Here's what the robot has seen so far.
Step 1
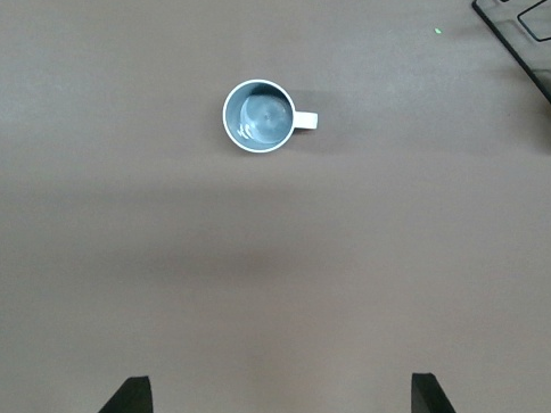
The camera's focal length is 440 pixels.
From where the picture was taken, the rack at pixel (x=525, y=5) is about 53.6 cm away.
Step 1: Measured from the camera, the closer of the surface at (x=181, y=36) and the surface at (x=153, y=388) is the surface at (x=181, y=36).
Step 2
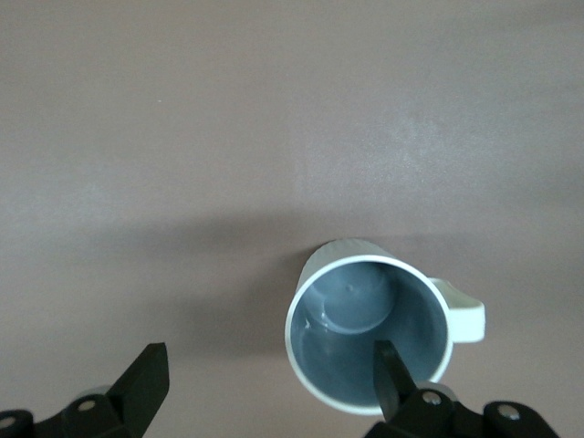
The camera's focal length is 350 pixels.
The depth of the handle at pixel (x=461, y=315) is 17.6 cm.
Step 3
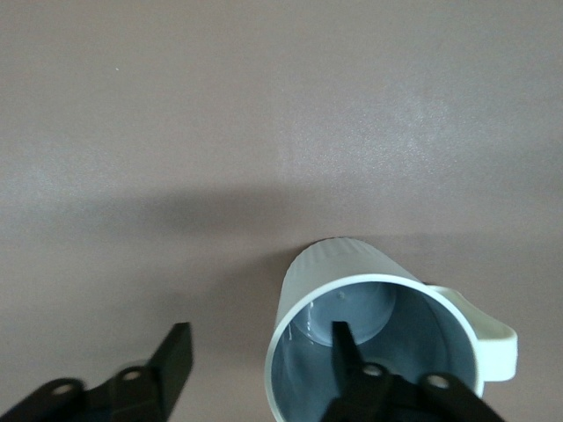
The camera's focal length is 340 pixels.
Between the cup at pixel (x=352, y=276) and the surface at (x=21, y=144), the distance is 22.7 cm.
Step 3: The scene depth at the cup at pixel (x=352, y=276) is 13.0 cm.
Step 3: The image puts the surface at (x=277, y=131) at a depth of 21.1 cm.
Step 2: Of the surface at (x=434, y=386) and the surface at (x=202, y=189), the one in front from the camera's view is the surface at (x=434, y=386).
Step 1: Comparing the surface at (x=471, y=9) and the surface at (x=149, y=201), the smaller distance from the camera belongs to the surface at (x=471, y=9).
